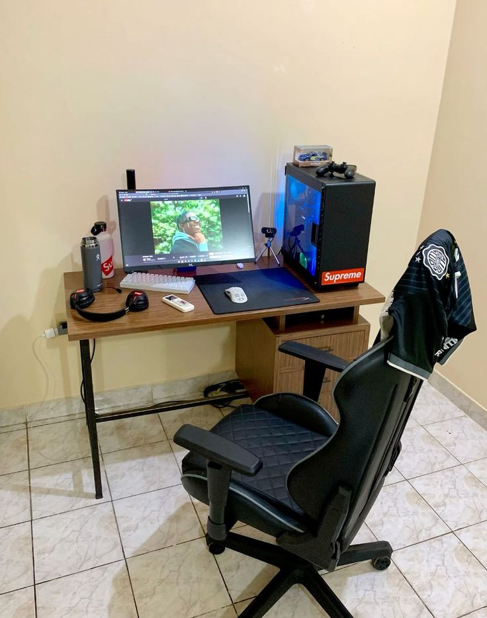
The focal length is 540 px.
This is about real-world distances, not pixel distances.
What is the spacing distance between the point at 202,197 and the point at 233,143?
1.02 feet

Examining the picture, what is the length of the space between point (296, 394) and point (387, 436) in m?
0.62

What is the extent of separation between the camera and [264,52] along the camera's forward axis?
89.0 inches

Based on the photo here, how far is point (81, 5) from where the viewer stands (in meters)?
1.99

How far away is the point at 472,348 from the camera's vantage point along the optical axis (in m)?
2.70

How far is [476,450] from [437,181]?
4.31 ft

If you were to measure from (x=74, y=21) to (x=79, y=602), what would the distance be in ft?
6.65

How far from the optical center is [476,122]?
248 cm

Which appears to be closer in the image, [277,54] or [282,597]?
[282,597]

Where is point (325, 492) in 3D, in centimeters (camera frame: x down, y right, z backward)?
(46, 21, -137)

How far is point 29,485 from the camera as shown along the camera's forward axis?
7.30ft

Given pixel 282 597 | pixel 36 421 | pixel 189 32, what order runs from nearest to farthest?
pixel 282 597 → pixel 189 32 → pixel 36 421

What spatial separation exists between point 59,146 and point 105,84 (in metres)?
0.30

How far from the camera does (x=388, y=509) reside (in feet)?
7.13

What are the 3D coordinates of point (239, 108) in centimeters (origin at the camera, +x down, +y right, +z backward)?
(-86, -2, -233)

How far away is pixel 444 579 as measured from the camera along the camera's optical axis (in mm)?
1894

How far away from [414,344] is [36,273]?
174cm

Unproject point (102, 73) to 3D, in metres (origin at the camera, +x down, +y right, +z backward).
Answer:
(-0.91, -0.55, -2.10)

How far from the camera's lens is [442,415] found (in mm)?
2744

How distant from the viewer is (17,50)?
1.98 metres

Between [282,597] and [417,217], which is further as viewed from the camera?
[417,217]

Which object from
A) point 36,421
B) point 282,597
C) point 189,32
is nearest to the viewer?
point 282,597
